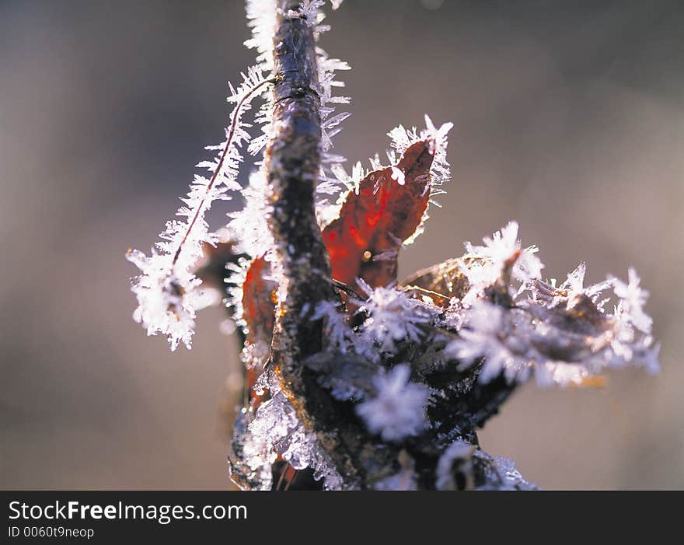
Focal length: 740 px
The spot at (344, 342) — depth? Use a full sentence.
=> The distance between the lens and the spot at (344, 342) is 89mm.
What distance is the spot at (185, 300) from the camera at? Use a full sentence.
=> The z-distance from the camera to the spot at (185, 300) is 91mm.
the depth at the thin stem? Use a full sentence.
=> From the viewpoint of this photo, the thin stem is 97mm away.
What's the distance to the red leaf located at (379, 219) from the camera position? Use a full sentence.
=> Measured from the camera, the red leaf located at (379, 219) is 105mm away.
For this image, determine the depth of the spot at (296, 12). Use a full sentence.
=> Seen from the camera, the spot at (296, 12) lies at a depth of 95mm.
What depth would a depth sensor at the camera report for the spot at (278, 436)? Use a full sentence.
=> The spot at (278, 436) has a depth from the camera of 97mm.
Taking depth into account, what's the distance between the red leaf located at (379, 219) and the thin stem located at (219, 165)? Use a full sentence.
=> The direct distance between the red leaf located at (379, 219) and the thin stem located at (219, 165) works out to 24mm.
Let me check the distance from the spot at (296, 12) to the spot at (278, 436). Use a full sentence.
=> The distance separating the spot at (296, 12) and the spot at (278, 436) is roughly 56mm.
